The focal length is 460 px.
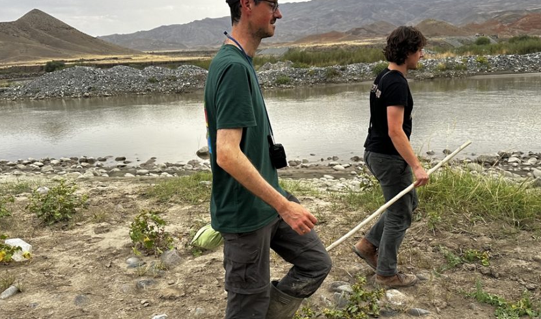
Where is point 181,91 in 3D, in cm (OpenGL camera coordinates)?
(-516, 391, -2696)

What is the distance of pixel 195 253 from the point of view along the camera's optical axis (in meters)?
4.46

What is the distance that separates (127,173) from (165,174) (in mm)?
1046

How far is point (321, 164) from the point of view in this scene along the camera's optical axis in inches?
377

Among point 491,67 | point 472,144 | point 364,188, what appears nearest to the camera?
point 364,188

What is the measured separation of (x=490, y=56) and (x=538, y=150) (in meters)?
20.5

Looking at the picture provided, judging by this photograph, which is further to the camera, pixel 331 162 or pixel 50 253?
pixel 331 162

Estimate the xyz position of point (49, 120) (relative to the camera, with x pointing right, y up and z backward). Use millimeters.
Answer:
(-8679, 1526, -18399)

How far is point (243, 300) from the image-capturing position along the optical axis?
2.37 m

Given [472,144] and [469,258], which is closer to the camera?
[469,258]

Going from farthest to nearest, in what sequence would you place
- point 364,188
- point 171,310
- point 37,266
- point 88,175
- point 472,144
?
point 472,144 → point 88,175 → point 364,188 → point 37,266 → point 171,310

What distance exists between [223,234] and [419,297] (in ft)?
6.45

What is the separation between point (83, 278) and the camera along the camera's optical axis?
13.4 feet

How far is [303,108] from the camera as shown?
57.6 feet

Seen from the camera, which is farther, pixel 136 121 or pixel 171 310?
pixel 136 121

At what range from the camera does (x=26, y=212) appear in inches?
231

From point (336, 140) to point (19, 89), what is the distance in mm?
25255

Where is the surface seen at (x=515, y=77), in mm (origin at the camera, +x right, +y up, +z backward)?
(12707, 4241, -23598)

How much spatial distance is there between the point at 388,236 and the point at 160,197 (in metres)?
3.66

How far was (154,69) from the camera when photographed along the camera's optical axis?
31.4m

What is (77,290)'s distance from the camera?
3.86 meters

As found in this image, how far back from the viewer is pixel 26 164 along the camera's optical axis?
1078 cm

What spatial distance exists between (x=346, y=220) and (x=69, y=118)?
54.0 feet
